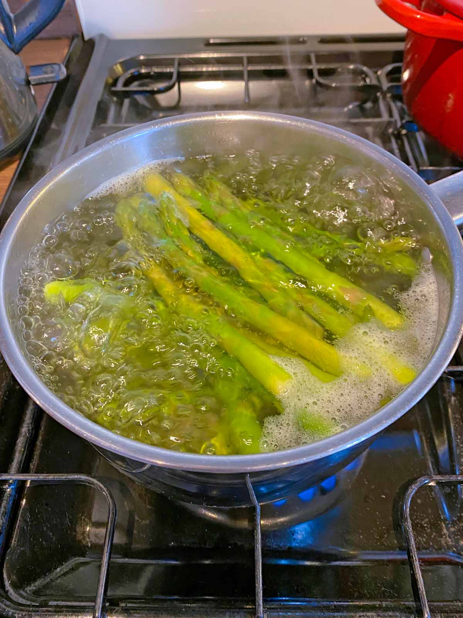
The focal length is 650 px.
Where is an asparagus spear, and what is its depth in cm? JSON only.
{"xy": [288, 258], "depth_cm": 31.6}
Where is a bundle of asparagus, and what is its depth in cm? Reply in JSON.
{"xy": [245, 295], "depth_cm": 30.5}
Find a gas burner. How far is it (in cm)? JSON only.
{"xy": [287, 506], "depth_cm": 29.4}
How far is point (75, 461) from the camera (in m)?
0.302
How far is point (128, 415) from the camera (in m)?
0.268
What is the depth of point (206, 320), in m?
0.294
